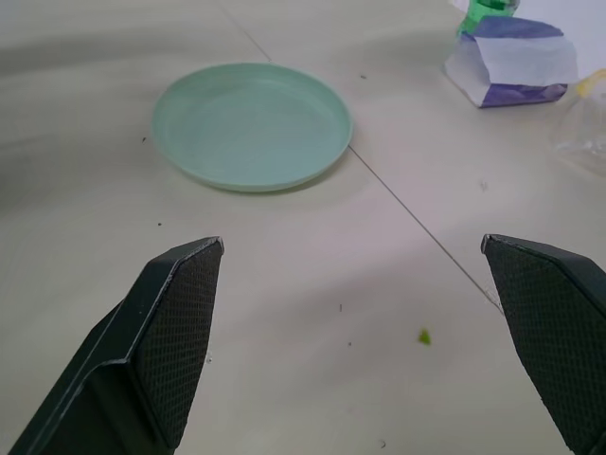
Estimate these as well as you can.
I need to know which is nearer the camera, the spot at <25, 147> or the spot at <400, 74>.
the spot at <25, 147>
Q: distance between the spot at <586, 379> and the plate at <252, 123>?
I get 0.360 m.
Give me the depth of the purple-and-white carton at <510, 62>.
I'd estimate 0.440 m.
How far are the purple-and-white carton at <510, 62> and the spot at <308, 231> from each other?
Around 0.339 m.
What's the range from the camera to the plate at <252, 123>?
Close to 0.386 m.
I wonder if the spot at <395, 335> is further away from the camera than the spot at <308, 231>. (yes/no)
No
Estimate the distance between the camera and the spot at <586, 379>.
About 0.066 m.
